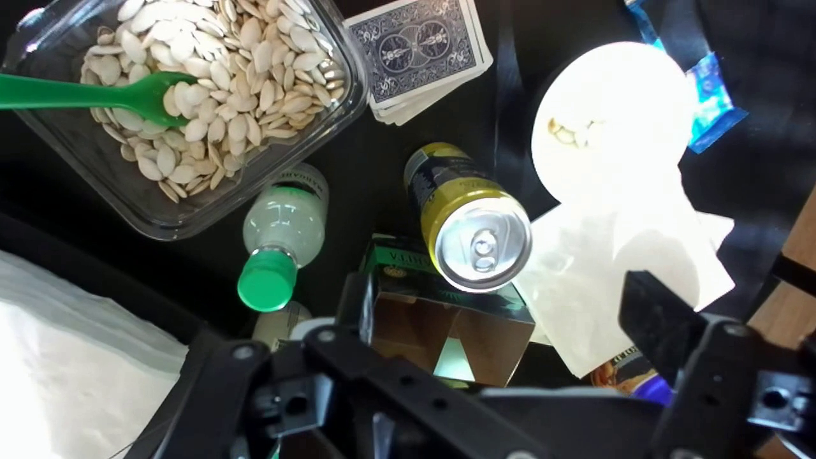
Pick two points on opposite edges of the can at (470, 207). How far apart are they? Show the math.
Physical size ~ 5.4 cm
Edge pixels: (429, 253), (494, 182)
Size in the image = sqrt((494 - 429)**2 + (253 - 182)**2) = 96 px
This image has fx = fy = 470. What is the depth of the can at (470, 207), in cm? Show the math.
Depth = focal length * physical size / size in the image = 470 * 5.4 / 96 = 26.4 cm
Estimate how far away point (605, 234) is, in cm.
41.7
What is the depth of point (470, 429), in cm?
7.5
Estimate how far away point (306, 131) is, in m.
0.297
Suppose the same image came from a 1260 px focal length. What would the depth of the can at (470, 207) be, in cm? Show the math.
Depth = focal length * physical size / size in the image = 1260 * 5.4 / 96 = 70.9 cm
